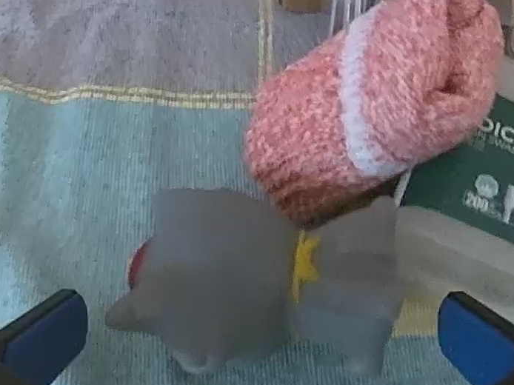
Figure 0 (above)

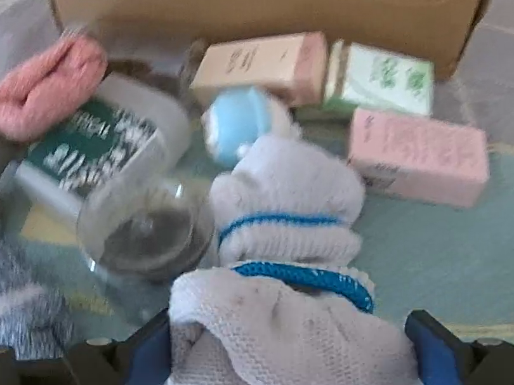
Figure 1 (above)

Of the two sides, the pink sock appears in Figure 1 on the left.
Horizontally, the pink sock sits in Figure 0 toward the right.
